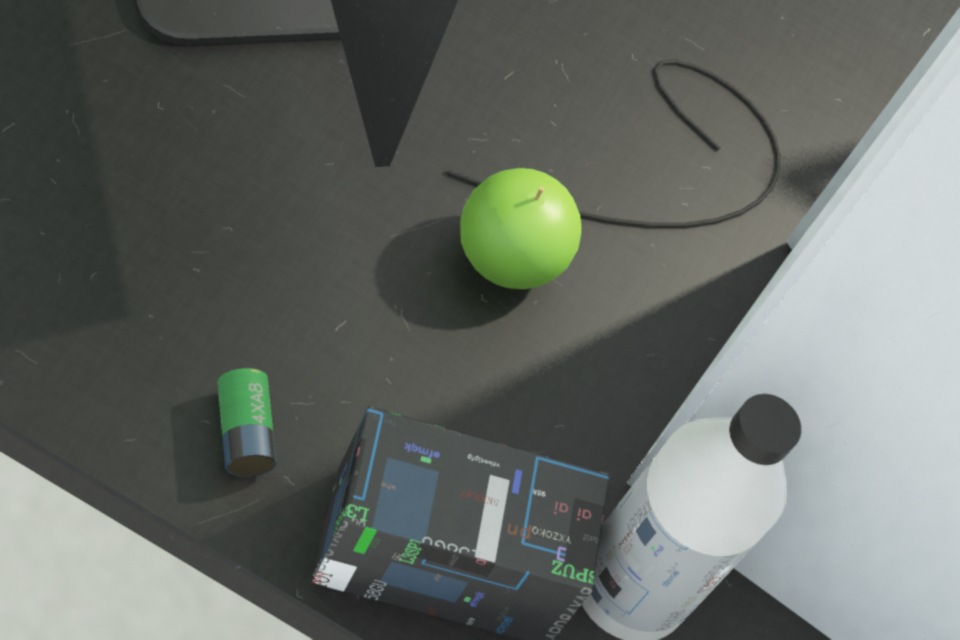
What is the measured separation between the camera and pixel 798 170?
125.9 centimetres

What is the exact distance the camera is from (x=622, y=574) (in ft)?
3.362

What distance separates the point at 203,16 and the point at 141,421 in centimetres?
26.1

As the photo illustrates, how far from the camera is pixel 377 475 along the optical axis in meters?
0.992

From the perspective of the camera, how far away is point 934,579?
101.6cm

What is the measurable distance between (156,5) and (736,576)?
18.13 inches

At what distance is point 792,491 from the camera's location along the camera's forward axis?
1.032 m

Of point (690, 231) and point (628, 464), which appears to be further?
point (690, 231)

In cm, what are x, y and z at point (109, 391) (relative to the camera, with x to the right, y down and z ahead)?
(-19.2, 3.7, 106.1)

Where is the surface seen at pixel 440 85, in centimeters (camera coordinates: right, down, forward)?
(-2.3, -13.9, 121.8)

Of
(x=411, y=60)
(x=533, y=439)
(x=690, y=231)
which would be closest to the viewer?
(x=411, y=60)

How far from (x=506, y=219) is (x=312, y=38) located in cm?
18.4

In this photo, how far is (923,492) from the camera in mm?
975

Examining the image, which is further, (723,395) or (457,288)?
(457,288)

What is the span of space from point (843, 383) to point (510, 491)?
17.2 centimetres

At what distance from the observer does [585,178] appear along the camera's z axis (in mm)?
1212

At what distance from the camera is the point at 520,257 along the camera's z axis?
43.87 inches
